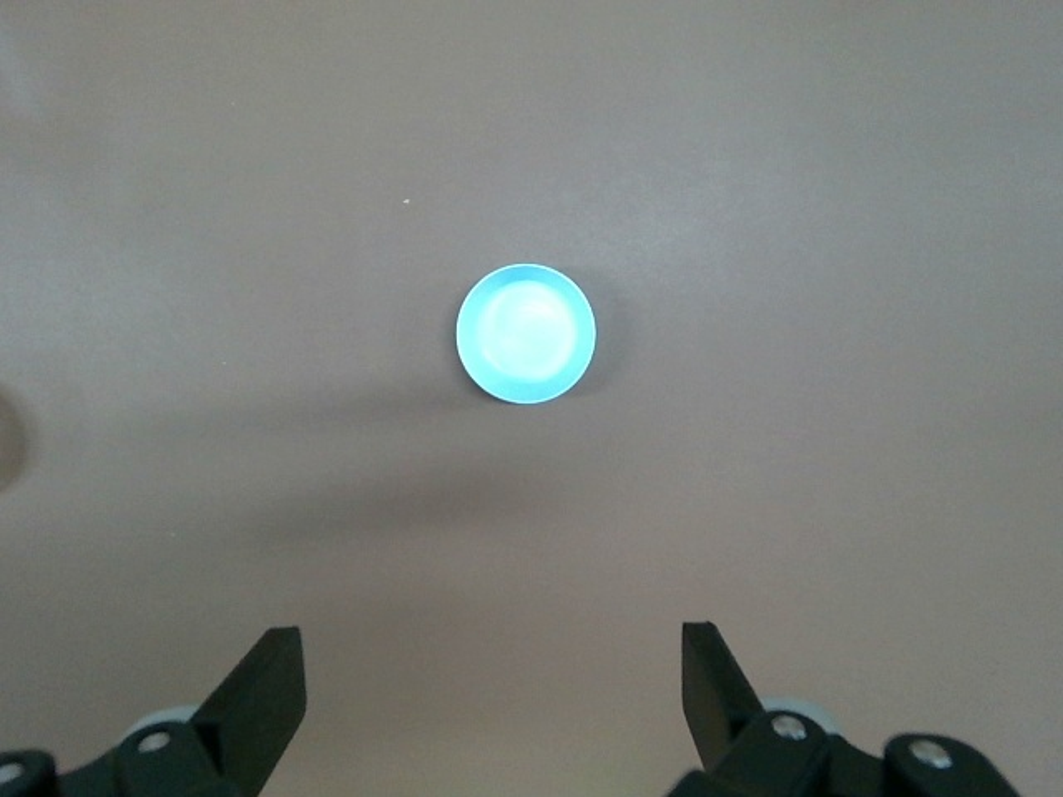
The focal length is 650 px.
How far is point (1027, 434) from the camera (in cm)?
60.1
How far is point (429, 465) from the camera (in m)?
0.616
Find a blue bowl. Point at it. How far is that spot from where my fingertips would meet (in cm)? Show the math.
Where the fingertips would meet: pixel (493, 635), depth ≈ 16.4 cm
Blue bowl: pixel (525, 319), depth ≈ 58.9 cm
Ahead = object depth − fingertip depth = 58.9 − 16.4 = 42.5 cm
Right of the fingertips ≈ 0.2 cm
Down from the fingertips ≈ -13.4 cm
Distance = √(ahead² + right² + down²) = √(42.5² + 0.2² + (-13.4)²) = 44.6 cm
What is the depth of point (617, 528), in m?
0.624
